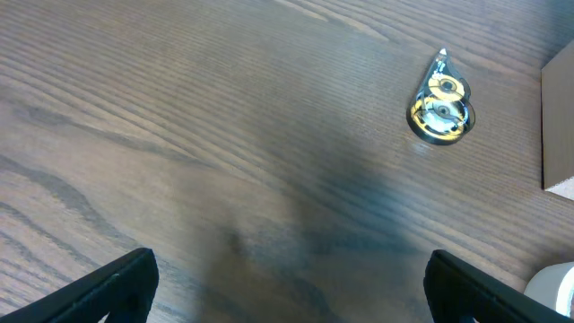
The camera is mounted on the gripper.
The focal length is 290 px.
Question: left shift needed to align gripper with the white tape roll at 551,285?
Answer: No

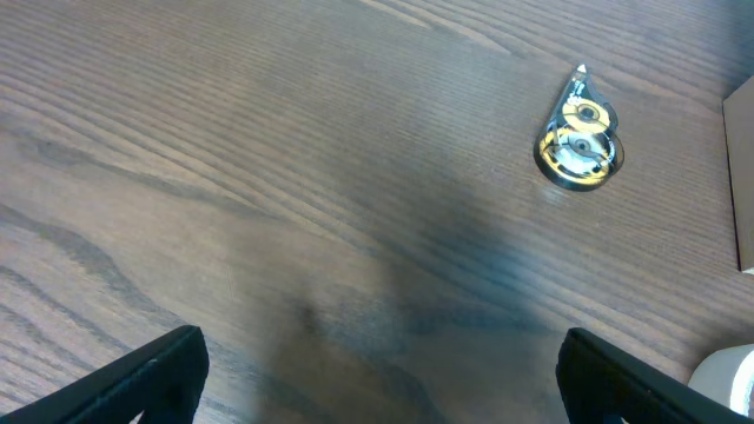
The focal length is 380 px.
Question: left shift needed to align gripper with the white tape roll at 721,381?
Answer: No

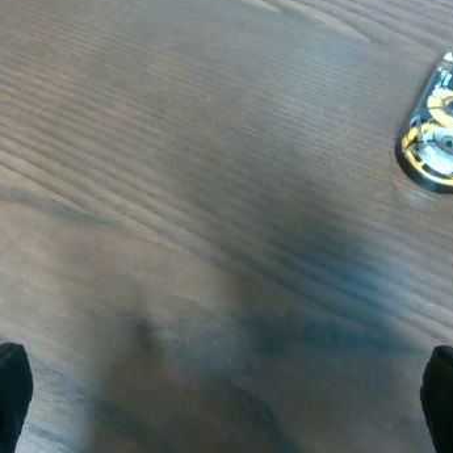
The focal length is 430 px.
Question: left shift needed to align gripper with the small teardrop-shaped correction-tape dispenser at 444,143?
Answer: No

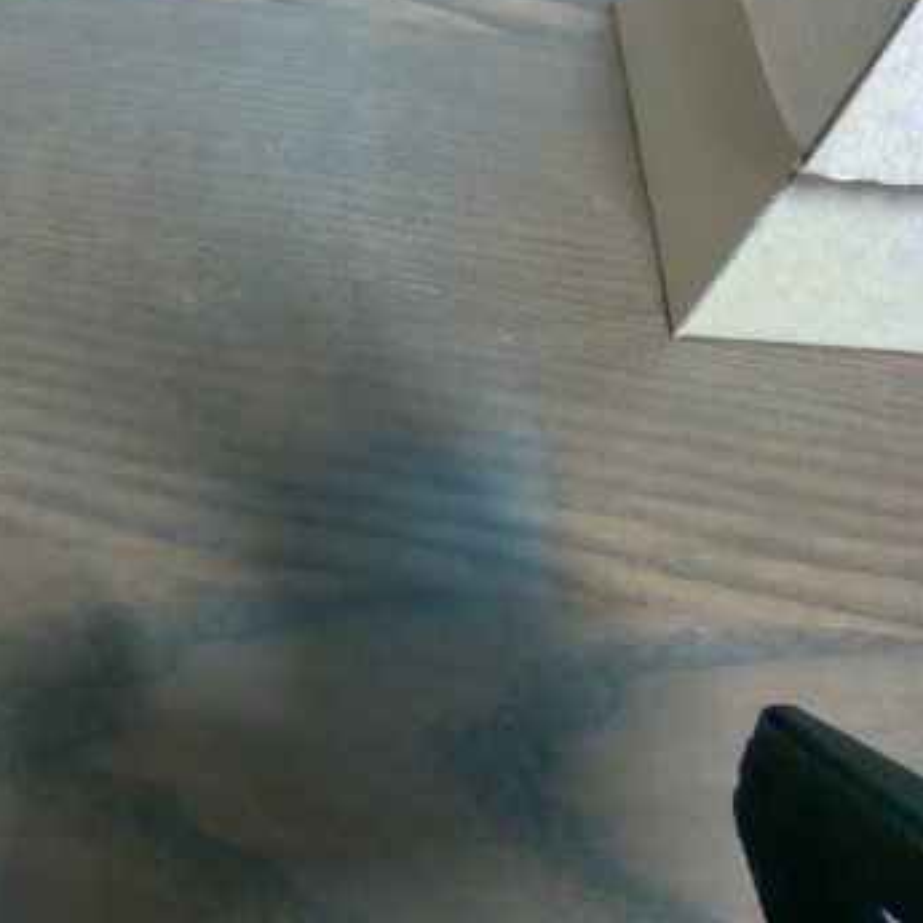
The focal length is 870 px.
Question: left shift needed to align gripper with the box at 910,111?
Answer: No

